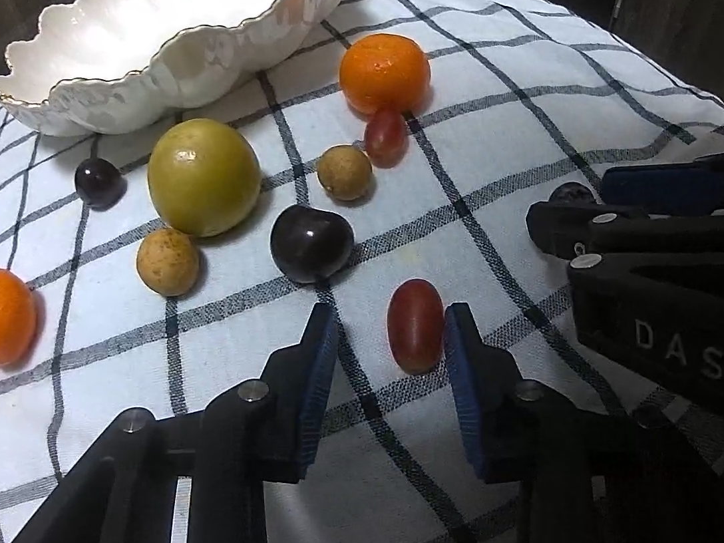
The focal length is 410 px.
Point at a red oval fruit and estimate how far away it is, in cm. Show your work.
Position in the image: (414, 311)
Endpoints: (415, 279), (415, 374)
Size in the image = 374 - 279 = 95 px
True size ≈ 3.0 cm
Depth = focal length * true size / size in the image = 410 * 3.0 / 95 = 12.9 cm
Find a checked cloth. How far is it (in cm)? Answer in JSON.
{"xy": [388, 531], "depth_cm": 9.1}
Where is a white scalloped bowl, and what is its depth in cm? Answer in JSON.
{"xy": [134, 23], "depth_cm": 29.0}
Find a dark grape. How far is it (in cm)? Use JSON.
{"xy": [100, 185], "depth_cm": 17.0}
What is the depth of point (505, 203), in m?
0.16
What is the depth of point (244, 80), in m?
0.22
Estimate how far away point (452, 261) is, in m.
0.15
